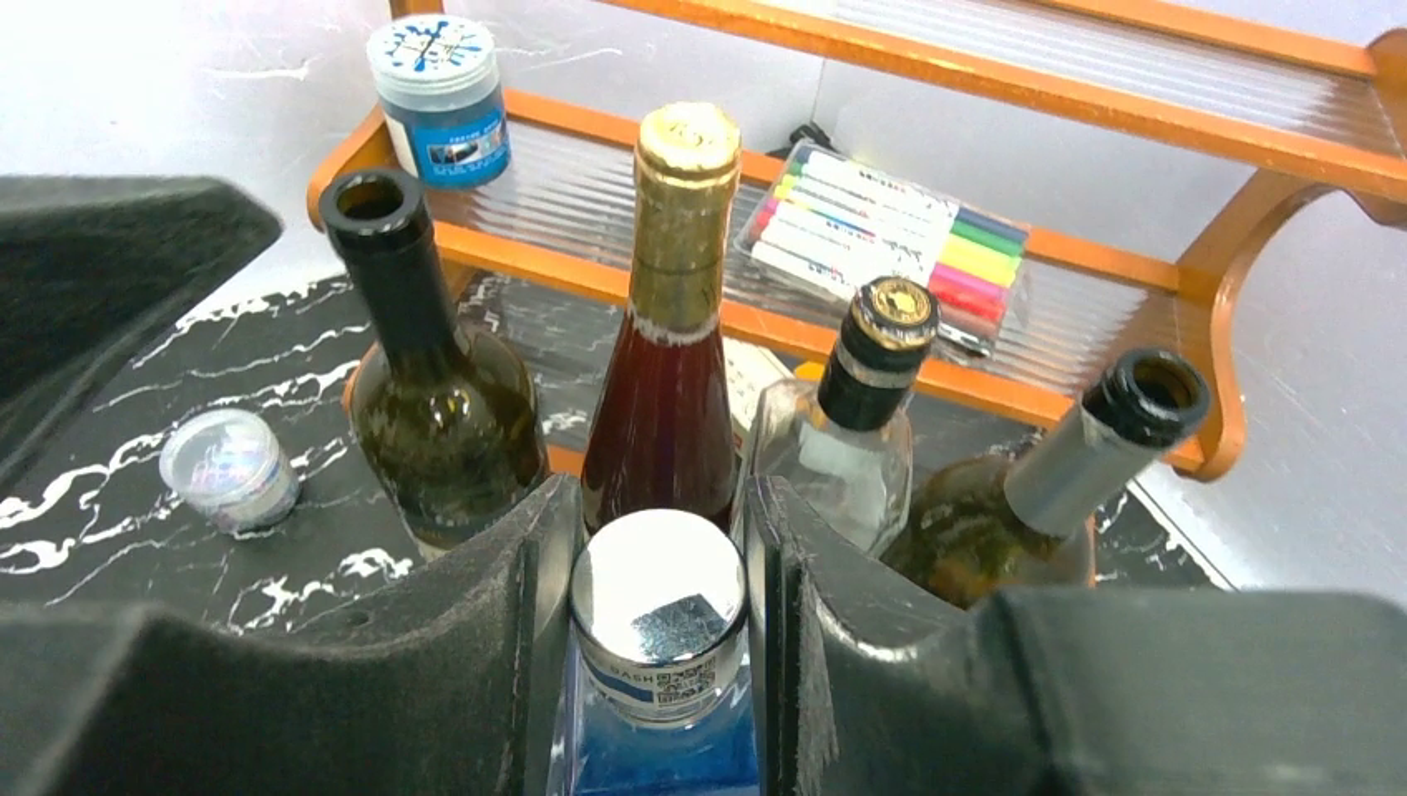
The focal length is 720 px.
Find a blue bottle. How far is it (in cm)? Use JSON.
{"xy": [657, 695], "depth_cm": 12.9}
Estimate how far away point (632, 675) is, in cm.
12.5
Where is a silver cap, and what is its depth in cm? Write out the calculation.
Position in the image: (657, 572)
Edges: (658, 509), (658, 725)
Span in pixels = 725 − 509 = 216 px
Real span ≈ 4.0 cm
Depth = focal length × real span ÷ span in pixels = 720 × 4.0 ÷ 216 = 13.3 cm
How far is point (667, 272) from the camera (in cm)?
21.1
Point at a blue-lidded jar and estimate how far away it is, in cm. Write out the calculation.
Position in the image: (432, 50)
Edges: (385, 111), (501, 90)
Span in pixels = √((501 − 385)² + (111 − 90)²) = 118 px
Real span ≈ 6.1 cm
Depth = focal length × real span ÷ span in pixels = 720 × 6.1 ÷ 118 = 37.2 cm
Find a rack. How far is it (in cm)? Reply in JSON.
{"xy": [1135, 70], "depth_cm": 30.2}
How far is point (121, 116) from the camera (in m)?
0.441
